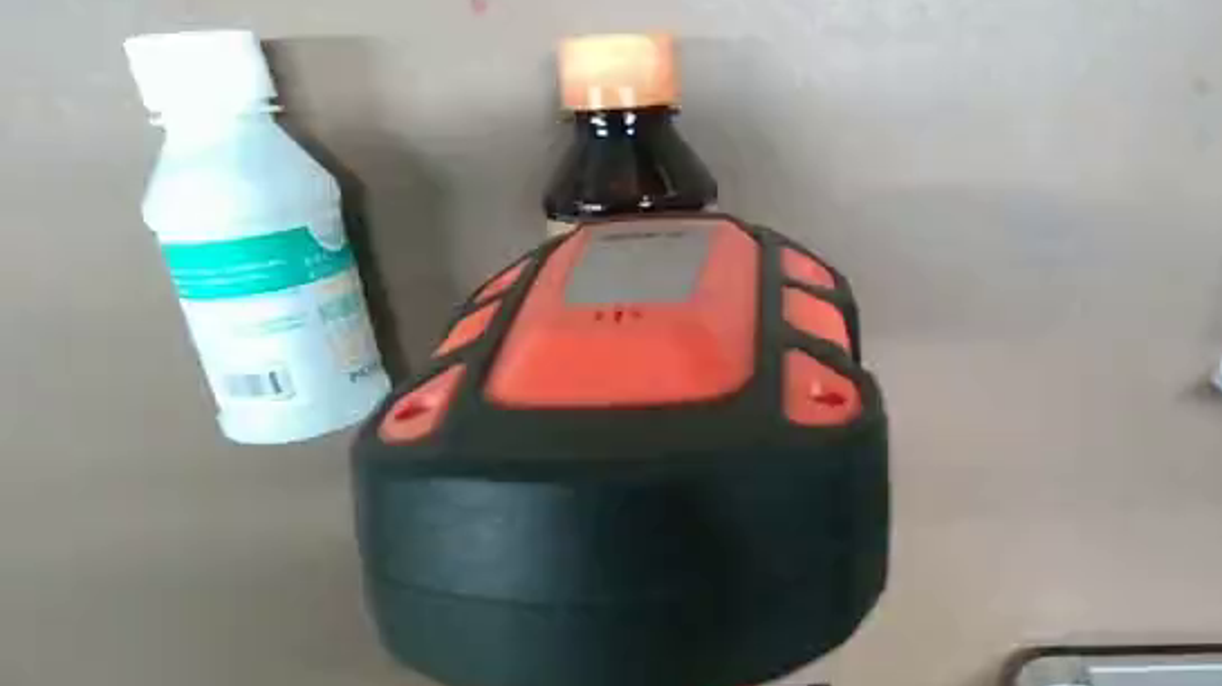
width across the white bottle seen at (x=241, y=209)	4.2 cm.
